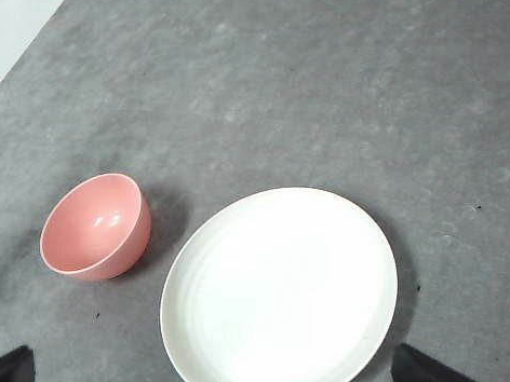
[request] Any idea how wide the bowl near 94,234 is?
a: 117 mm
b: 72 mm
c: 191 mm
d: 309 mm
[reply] a
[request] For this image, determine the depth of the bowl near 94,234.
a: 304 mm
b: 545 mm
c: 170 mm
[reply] b
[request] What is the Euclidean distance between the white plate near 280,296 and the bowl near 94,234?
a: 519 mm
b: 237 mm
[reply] b
